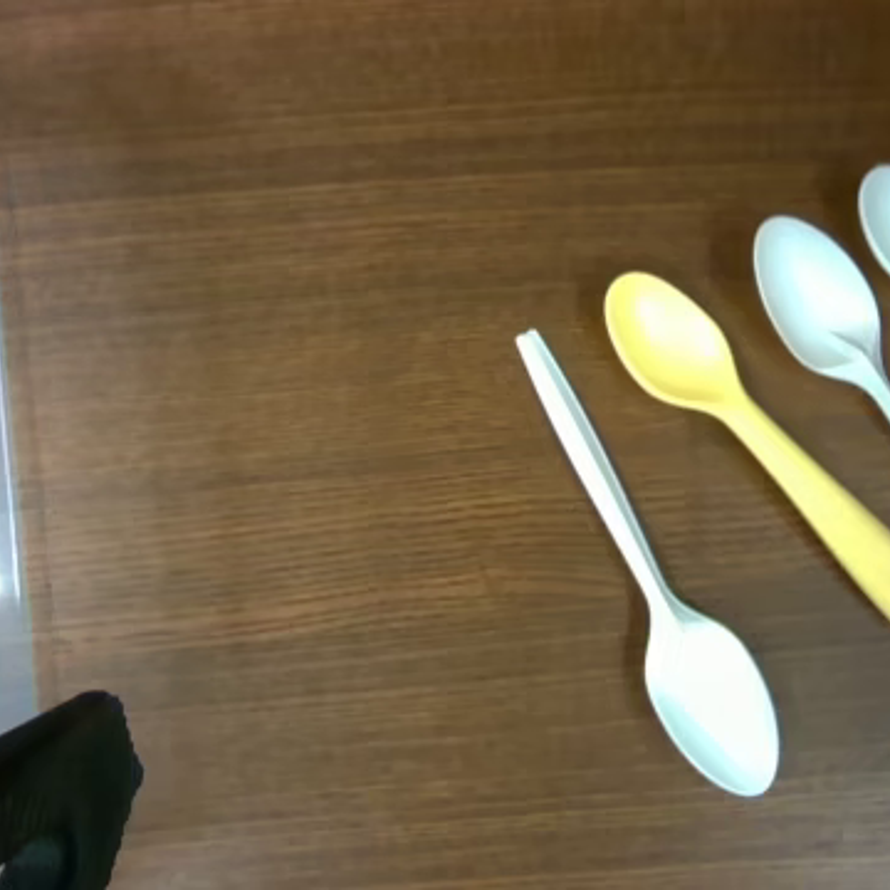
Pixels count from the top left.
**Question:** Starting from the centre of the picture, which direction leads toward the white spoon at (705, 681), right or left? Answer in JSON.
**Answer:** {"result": "right"}

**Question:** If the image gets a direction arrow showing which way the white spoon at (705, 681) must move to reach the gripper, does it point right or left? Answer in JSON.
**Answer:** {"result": "left"}

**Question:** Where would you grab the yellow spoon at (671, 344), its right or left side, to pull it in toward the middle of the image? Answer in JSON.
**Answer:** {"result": "left"}

